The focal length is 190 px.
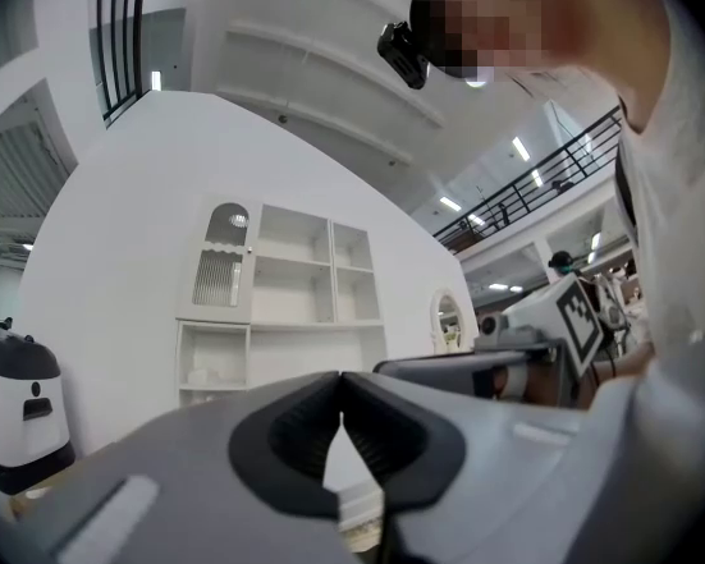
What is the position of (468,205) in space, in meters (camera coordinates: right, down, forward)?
(2.896, -1.857, 4.237)

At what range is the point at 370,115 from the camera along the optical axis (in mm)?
3307

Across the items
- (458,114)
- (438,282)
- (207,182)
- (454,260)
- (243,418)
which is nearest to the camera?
(243,418)

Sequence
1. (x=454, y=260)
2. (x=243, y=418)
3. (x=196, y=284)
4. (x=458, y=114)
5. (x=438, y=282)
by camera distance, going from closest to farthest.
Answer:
(x=243, y=418), (x=196, y=284), (x=438, y=282), (x=454, y=260), (x=458, y=114)

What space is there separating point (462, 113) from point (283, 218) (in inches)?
165.06

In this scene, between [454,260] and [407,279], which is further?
[454,260]

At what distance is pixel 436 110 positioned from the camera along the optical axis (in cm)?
297.4

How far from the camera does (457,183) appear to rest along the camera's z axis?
3.745 metres

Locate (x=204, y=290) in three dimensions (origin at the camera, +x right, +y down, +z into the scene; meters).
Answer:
(-0.596, 0.041, 0.650)

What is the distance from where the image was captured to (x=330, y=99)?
9.933 ft

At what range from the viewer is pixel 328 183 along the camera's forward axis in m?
1.643

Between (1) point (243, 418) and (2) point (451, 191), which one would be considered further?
(2) point (451, 191)

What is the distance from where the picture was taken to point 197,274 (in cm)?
65.3

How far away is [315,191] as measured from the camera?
1515mm

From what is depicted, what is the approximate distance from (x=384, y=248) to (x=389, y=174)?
3561 millimetres

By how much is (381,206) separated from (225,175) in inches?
59.00

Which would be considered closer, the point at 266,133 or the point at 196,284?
the point at 196,284

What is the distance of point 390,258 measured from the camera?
1.683 metres

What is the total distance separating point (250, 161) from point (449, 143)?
155.24 inches

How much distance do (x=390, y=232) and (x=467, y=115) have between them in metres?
3.363

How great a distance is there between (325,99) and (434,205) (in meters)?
3.382

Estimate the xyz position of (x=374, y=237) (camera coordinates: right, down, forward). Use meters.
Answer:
(0.195, -0.395, 1.679)

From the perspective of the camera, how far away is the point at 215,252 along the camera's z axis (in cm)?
72.0
